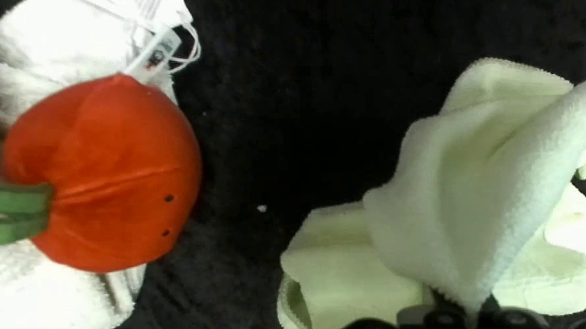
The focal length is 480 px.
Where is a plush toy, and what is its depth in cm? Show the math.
Pixel: (95, 193)
Opposite edges: (55, 261), (90, 81)
Size in pixels = √((90 − 55)² + (261 − 81)²) = 183 px
Real size ≈ 7.3 cm
Depth = focal length × real size ÷ size in pixels = 480 × 7.3 ÷ 183 = 19.1 cm
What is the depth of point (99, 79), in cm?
19.0
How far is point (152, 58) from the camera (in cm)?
21.9
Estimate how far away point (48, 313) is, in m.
0.239
